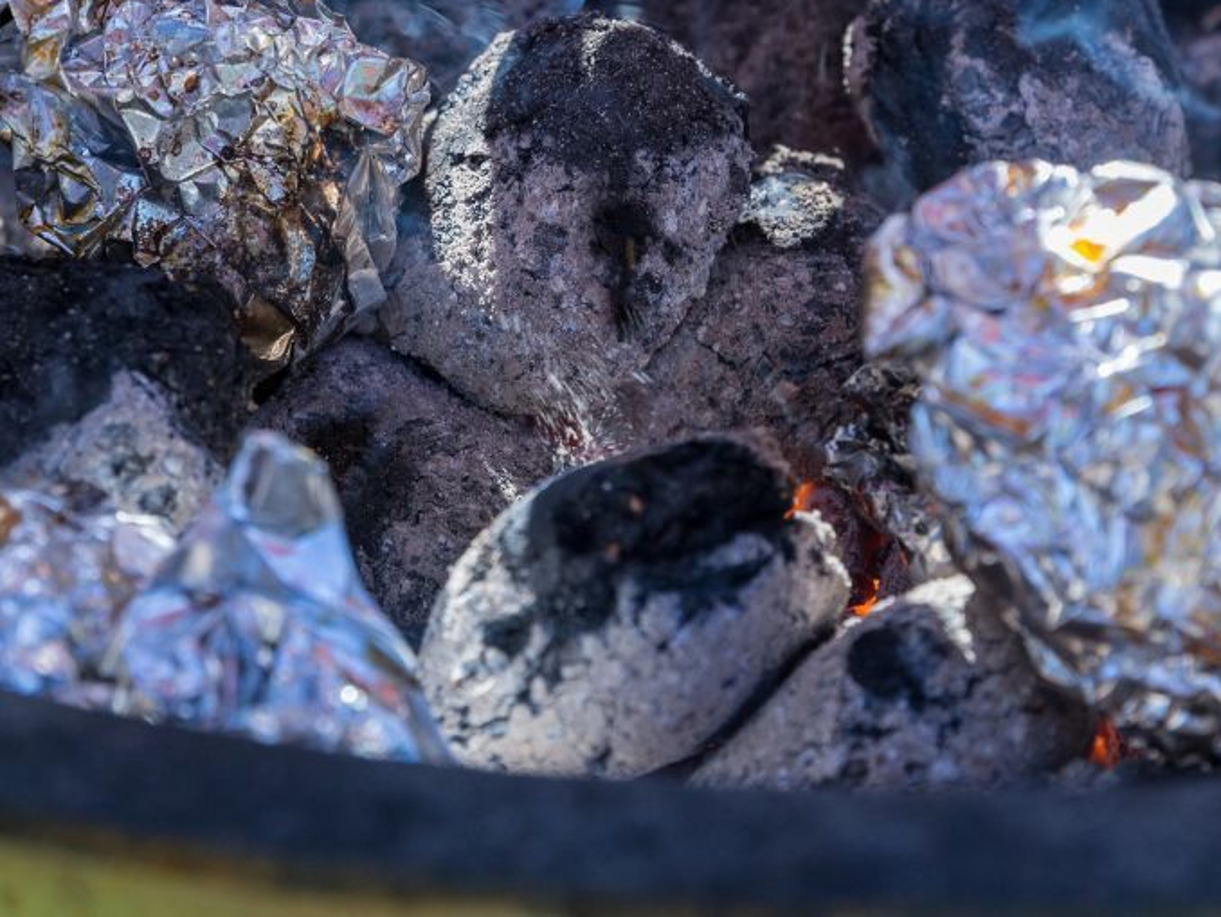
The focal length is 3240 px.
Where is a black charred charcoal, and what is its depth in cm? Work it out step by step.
Pixel: (569, 215)
Endpoints: (478, 399), (658, 35)
Apparent size = √((658 - 478)² + (399 - 35)²) = 406 px
Real size ≈ 6.2 cm
Depth = focal length × real size / apparent size = 3240 × 6.2 / 406 = 49.5 cm
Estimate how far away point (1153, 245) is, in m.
0.417
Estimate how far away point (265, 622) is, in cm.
40.0
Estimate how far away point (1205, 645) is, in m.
0.406
